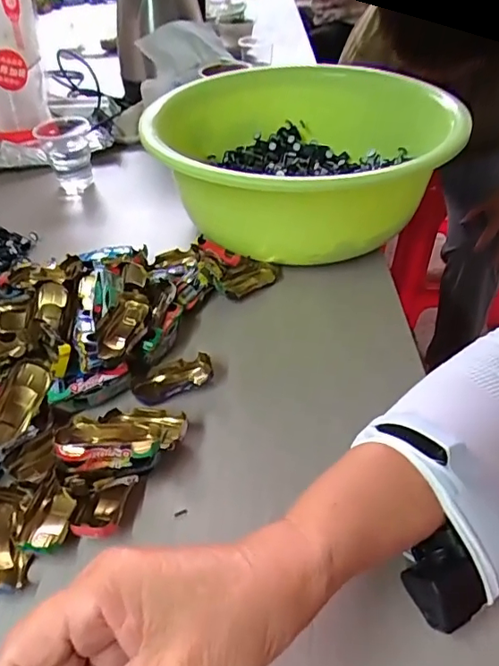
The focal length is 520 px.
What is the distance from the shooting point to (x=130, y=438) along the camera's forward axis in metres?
0.34

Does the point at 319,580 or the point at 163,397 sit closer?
the point at 319,580

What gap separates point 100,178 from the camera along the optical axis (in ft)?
2.31

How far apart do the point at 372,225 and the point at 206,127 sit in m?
0.28

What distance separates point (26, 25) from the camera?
715mm

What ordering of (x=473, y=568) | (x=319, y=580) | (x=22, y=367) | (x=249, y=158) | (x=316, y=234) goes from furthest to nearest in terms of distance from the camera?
(x=249, y=158), (x=316, y=234), (x=22, y=367), (x=473, y=568), (x=319, y=580)

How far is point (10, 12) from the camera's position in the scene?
27.53 inches

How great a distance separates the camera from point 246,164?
60.0 cm

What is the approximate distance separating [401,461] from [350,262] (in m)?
0.29

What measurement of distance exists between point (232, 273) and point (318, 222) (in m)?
0.11

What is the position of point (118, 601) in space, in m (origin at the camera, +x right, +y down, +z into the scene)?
(-0.049, 0.100, 0.194)

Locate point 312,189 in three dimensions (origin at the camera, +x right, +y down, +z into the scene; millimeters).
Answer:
(50, -114, 412)

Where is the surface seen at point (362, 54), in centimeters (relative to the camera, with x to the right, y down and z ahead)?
(20.9, -51.5, 96.3)

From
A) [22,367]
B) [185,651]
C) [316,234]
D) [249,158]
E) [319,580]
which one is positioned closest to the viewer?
[185,651]

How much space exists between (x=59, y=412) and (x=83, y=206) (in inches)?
14.69

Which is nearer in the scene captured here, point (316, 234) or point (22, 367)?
point (22, 367)

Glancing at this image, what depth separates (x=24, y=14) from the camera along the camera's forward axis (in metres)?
0.71

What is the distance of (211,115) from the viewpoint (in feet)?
2.06

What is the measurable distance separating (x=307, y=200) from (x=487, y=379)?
0.20 meters

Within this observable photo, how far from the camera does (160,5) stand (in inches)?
35.40

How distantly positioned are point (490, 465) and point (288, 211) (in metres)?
0.25

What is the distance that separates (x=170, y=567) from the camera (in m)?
0.20
